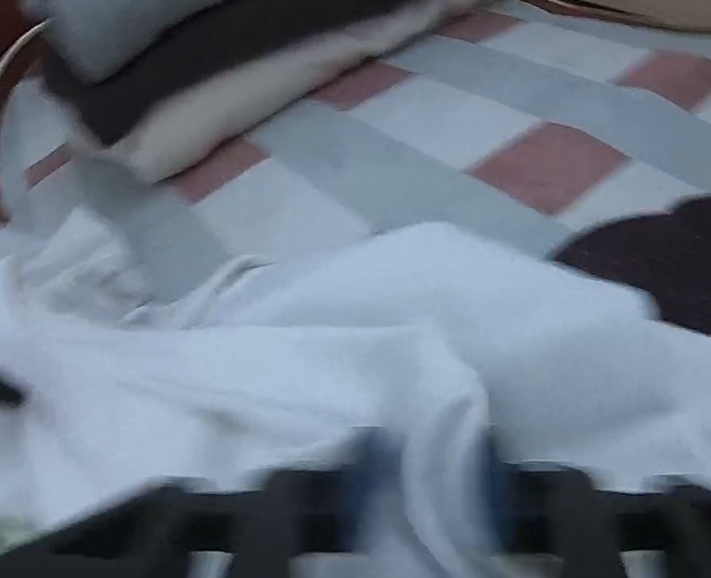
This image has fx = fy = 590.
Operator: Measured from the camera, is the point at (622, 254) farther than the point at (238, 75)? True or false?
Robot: False.
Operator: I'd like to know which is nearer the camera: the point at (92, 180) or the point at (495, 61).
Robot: The point at (495, 61).
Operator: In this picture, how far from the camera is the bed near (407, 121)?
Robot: 38.8 cm.
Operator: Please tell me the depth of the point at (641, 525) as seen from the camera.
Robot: 7.3 cm.
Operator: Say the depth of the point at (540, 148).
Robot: 32.6 cm.
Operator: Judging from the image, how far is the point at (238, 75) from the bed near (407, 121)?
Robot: 12.8 cm.
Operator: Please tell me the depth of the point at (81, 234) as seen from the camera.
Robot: 34.4 cm.
